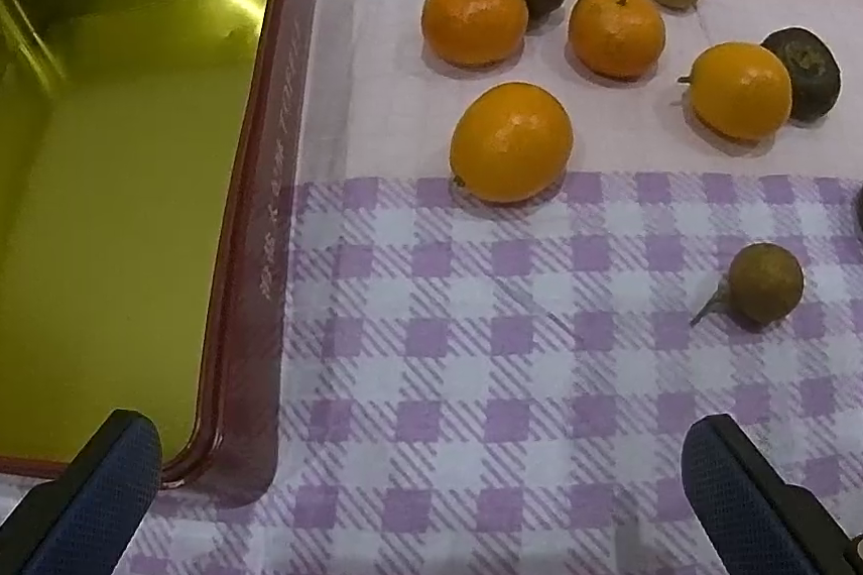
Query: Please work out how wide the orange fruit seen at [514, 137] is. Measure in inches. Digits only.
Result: 1.6
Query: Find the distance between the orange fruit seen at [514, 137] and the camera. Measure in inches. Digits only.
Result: 7.4
